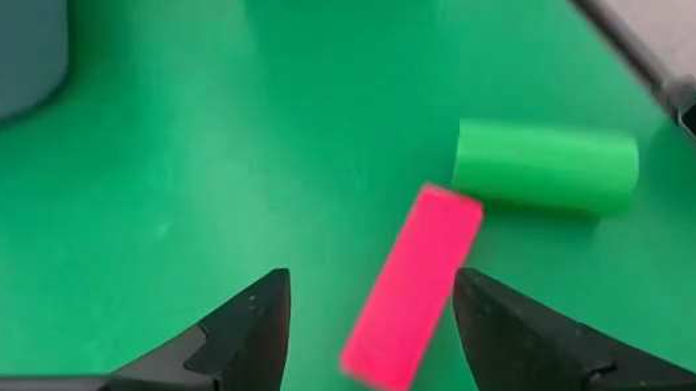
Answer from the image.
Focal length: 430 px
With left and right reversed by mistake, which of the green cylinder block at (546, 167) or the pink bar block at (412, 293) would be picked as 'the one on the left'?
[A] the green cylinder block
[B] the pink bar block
A
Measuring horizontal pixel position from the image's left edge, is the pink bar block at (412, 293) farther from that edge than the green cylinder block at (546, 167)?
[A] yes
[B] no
B
